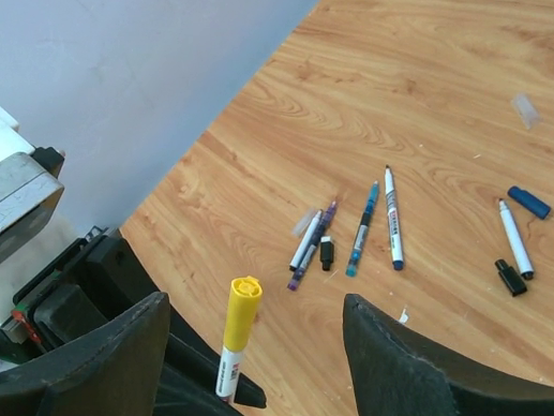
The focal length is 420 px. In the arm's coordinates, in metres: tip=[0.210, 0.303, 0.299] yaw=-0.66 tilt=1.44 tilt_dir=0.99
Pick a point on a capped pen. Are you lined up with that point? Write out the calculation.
Capped pen: pixel (237, 337)
Going straight down, the gripper lands at: (252, 311)
Error right in the image ≈ -0.017 m
Error up in the image ≈ -0.001 m
Image right, in the arm's axes = (cos(yaw), sin(yaw)) = (cos(-0.66), sin(-0.66)) = (0.790, -0.613)
Image up, in the arm's axes = (-sin(yaw), cos(yaw)) = (0.613, 0.790)
Move = error right × image right + error up × image up = -0.017 × (0.790, -0.613) + (-0.001) × (0.613, 0.790) = (-0.014, 0.010) m
Goal = tip + move = (0.210, 0.303) + (-0.014, 0.010) = (0.196, 0.313) m
Distance to move = √((-0.014)² + 0.010²) = 0.017 m
Lined up (within 0.02 m)? 0.017 < 0.02, so yes
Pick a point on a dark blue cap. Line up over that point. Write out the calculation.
Dark blue cap: pixel (529, 202)
Going straight down, the gripper lands at: (252, 311)
Error right in the image ≈ 0.144 m
Error up in the image ≈ 0.179 m
Image right, in the arm's axes = (cos(yaw), sin(yaw)) = (cos(-0.66), sin(-0.66)) = (0.790, -0.613)
Image up, in the arm's axes = (-sin(yaw), cos(yaw)) = (0.613, 0.790)
Move = error right × image right + error up × image up = 0.144 × (0.790, -0.613) + 0.179 × (0.613, 0.790) = (0.223, 0.053) m
Goal = tip + move = (0.210, 0.303) + (0.223, 0.053) = (0.433, 0.356) m
Distance to move = √(0.223² + 0.053²) = 0.229 m
Already lined up (within 0.02 m)? 0.229 ≥ 0.02, so no
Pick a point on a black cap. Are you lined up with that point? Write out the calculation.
Black cap: pixel (326, 255)
Going straight down, the gripper lands at: (252, 311)
Error right in the image ≈ -0.060 m (as if seen from straight overhead; perspective puts the point's pixel right of the landing spot)
Error up in the image ≈ 0.180 m
Image right, in the arm's axes = (cos(yaw), sin(yaw)) = (cos(-0.66), sin(-0.66)) = (0.790, -0.613)
Image up, in the arm's axes = (-sin(yaw), cos(yaw)) = (0.613, 0.790)
Move = error right × image right + error up × image up = -0.060 × (0.790, -0.613) + 0.180 × (0.613, 0.790) = (0.063, 0.179) m
Goal = tip + move = (0.210, 0.303) + (0.063, 0.179) = (0.273, 0.482) m
Distance to move = √(0.063² + 0.179²) = 0.190 m
Lined up (within 0.02 m)? 0.190 ≥ 0.02, so no
